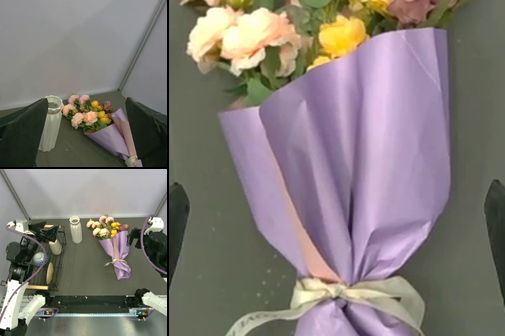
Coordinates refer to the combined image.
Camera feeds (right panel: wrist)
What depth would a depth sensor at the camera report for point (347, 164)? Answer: ~43.2 cm.
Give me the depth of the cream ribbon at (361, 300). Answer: ~42.4 cm.
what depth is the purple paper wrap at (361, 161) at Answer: ~42.6 cm.
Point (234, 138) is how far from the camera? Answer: ~43.4 cm.
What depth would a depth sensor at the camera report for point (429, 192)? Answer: ~44.5 cm.
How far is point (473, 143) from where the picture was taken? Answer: ~52.1 cm.
